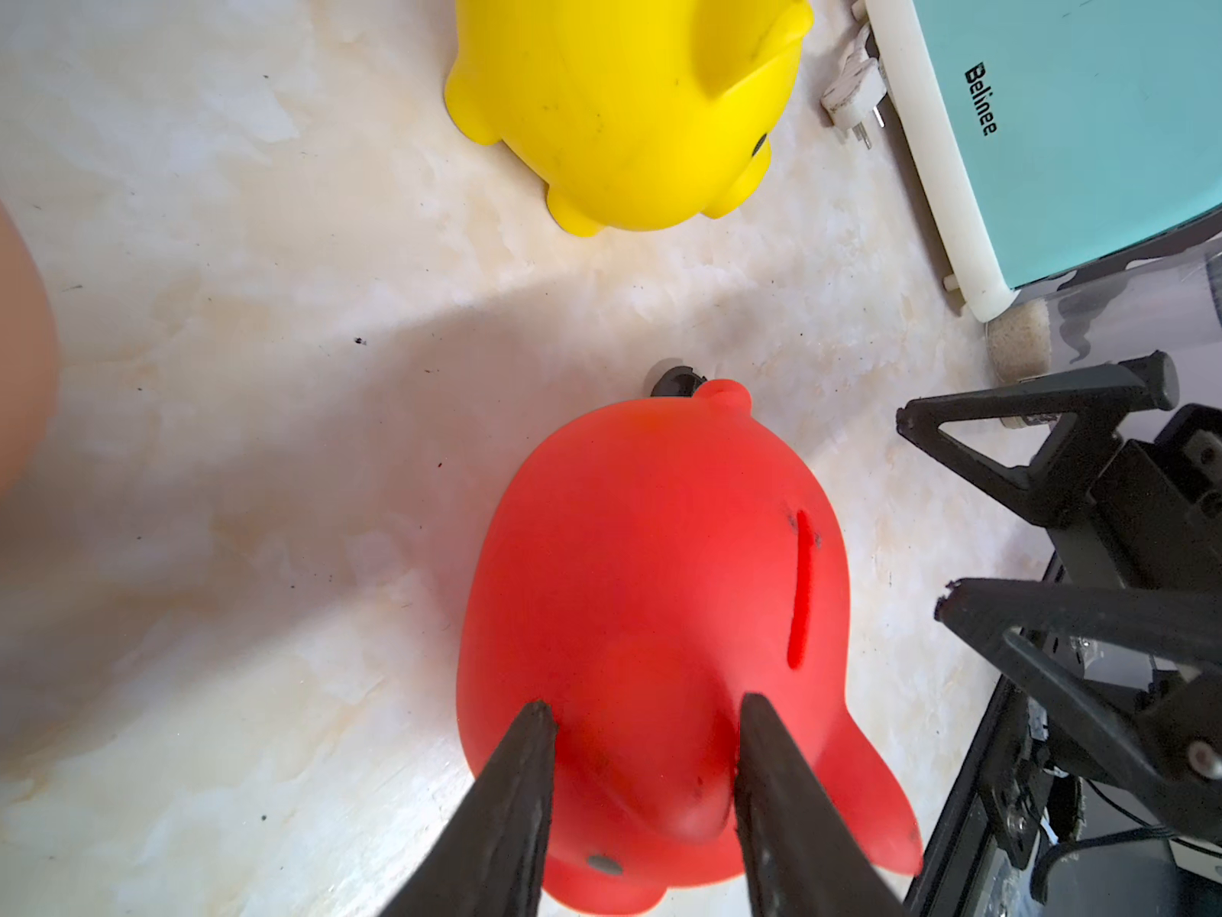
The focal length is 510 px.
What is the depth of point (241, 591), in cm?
13.8
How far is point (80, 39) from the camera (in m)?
0.13
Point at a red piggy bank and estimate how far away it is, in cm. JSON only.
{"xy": [659, 594], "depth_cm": 10.3}
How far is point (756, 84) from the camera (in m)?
0.15
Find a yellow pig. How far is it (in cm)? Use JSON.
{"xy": [634, 97], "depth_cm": 14.7}
